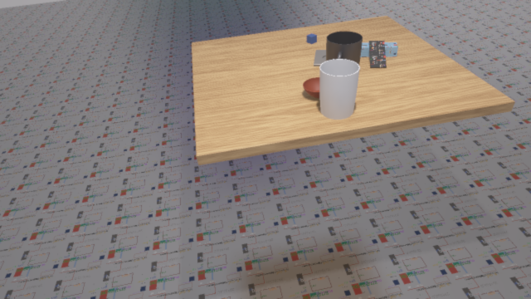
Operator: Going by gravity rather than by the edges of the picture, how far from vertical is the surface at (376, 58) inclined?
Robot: around 69 deg
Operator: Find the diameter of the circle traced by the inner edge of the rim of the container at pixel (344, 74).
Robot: around 9 centimeters
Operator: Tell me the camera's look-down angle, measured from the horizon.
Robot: around 38 deg
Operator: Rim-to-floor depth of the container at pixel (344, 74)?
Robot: around 11 centimeters
